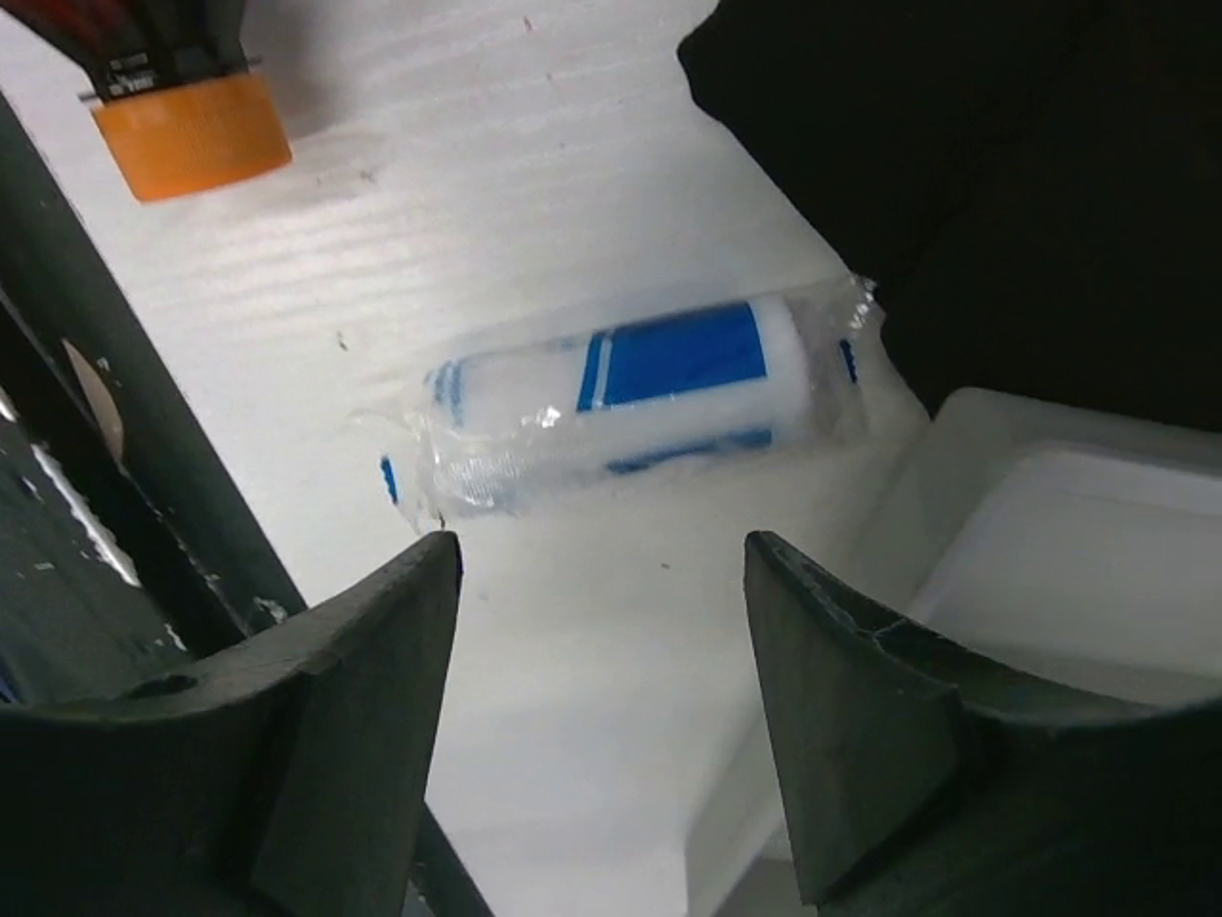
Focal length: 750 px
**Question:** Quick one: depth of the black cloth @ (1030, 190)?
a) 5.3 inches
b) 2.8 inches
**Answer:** a

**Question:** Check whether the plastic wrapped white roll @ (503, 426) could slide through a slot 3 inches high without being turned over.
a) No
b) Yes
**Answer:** b

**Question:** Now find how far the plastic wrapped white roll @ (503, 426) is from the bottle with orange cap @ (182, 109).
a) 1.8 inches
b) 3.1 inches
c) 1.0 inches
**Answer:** b

